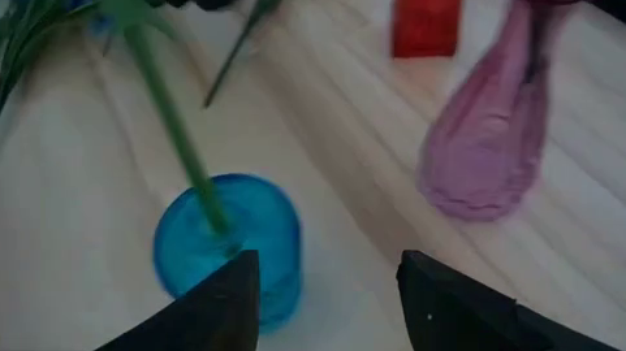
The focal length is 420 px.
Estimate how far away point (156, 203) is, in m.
0.30
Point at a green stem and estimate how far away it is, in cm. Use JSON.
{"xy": [132, 34], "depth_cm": 13.3}
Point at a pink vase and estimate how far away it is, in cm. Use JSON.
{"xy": [488, 133], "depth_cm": 21.5}
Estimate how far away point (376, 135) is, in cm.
30.4
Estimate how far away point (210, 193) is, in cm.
17.2
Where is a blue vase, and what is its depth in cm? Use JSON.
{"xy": [193, 251], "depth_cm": 18.3}
